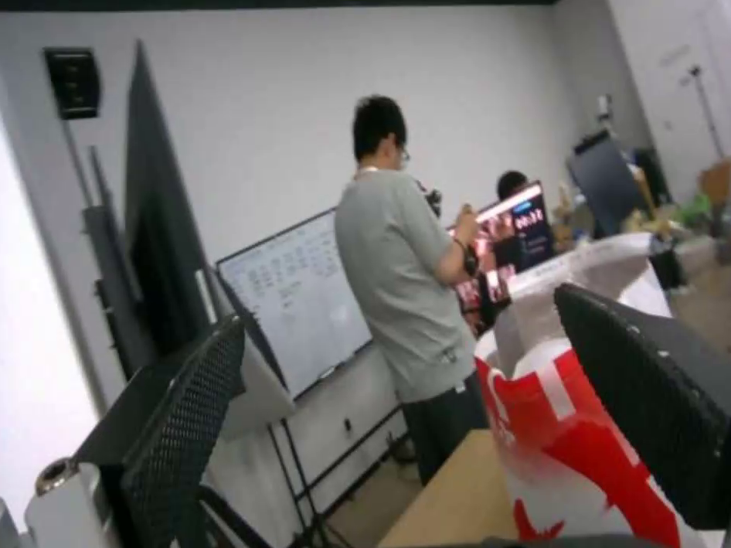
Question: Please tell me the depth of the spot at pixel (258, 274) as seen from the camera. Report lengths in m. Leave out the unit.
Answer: 2.605

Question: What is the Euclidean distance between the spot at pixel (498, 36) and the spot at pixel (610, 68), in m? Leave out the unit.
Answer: 1.687

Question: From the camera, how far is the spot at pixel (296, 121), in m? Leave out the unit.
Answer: 3.263

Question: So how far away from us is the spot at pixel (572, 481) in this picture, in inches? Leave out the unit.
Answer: 20.6

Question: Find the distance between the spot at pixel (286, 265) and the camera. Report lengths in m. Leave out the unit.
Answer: 2.731

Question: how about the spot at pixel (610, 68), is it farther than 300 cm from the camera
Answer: yes

